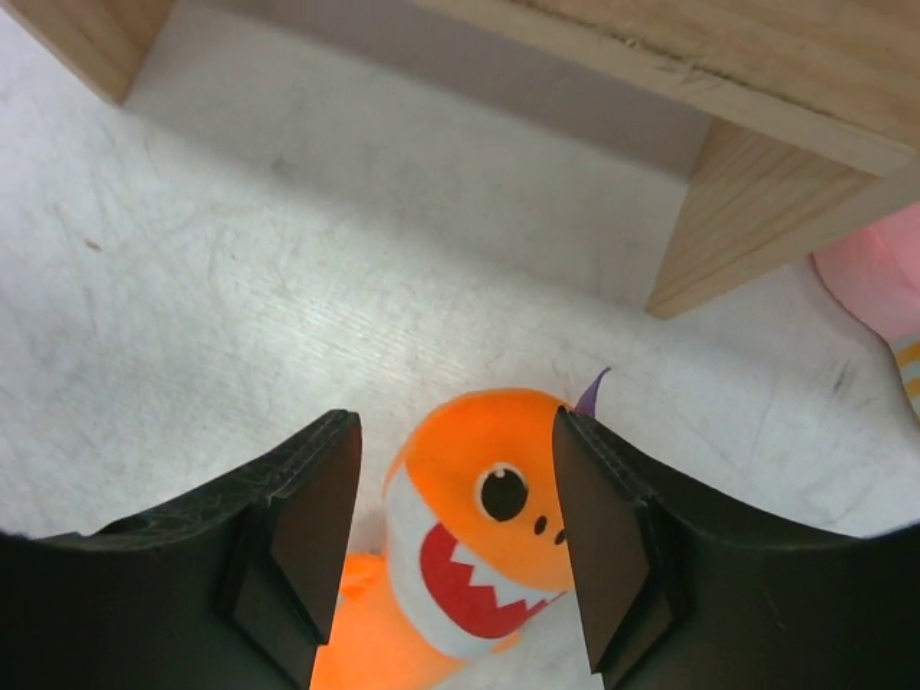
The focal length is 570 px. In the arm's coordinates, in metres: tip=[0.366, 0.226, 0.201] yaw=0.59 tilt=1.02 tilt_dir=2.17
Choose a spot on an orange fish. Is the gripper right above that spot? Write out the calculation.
Orange fish: at (475, 561)
Going straight down, the gripper lands at: (453, 419)
Offset right in the picture ≈ 0.010 m
Offset up in the picture ≈ -0.059 m
Picture right, in the arm's axes = (cos(yaw), sin(yaw)) = (cos(0.59), sin(0.59)) = (0.831, 0.556)
Picture up, in the arm's axes = (-sin(yaw), cos(yaw)) = (-0.556, 0.831)
Move = offset right · picture right + offset up · picture up = 0.010 · (0.831, 0.556) + (-0.059) · (-0.556, 0.831) = (0.041, -0.043) m
New position = tip + move = (0.366, 0.226) + (0.041, -0.043) = (0.407, 0.183) m
Distance to move = √(0.041² + (-0.043)²) = 0.059 m
Lined up (within 0.02 m)? 0.059 ≥ 0.02, so no
